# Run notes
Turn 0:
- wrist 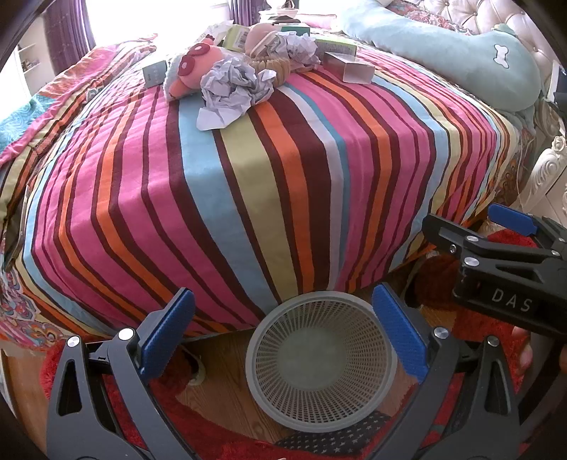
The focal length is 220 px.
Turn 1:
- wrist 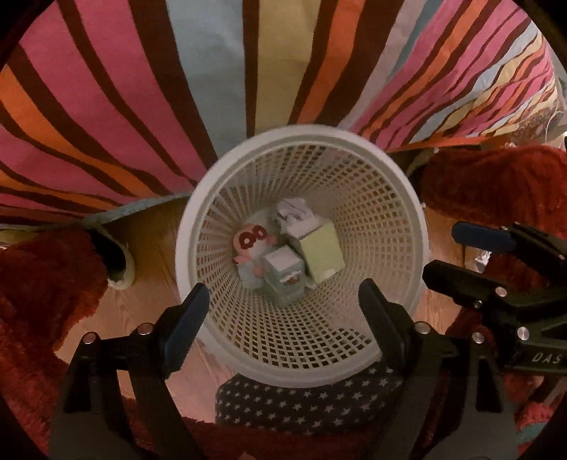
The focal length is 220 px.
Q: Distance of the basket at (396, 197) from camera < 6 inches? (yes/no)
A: no
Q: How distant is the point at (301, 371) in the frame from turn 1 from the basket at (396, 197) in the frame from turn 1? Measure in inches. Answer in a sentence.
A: It's about 8.0 inches.
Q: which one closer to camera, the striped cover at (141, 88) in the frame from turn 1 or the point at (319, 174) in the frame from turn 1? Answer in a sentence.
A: The striped cover at (141, 88) in the frame from turn 1 is in front.
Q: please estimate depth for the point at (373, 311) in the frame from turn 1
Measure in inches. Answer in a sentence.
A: It's about 3.5 inches away.
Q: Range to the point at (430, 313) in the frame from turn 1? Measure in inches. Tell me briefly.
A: Roughly 18.8 inches from the viewpoint.
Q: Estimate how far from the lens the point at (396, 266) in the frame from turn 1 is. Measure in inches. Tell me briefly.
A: Looks like 9.2 inches.
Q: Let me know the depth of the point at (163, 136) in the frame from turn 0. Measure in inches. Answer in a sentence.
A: It's roughly 7.0 inches from the lens.
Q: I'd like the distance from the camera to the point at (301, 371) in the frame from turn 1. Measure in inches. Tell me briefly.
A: Looks like 7.0 inches.
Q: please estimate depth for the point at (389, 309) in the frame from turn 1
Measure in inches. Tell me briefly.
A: Approximately 3.2 inches.
